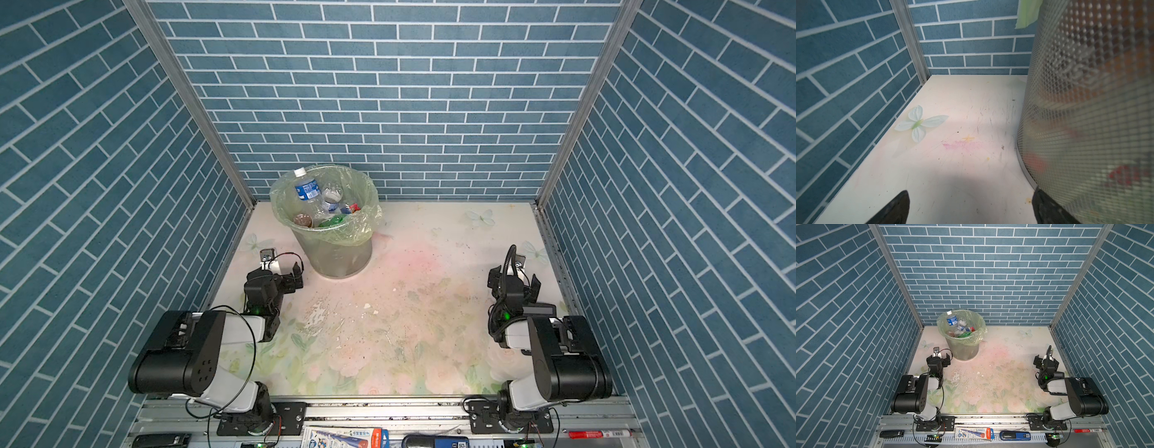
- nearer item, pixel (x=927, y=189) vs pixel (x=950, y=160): pixel (x=927, y=189)
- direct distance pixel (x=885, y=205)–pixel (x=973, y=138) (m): 0.165
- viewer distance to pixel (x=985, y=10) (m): 0.333
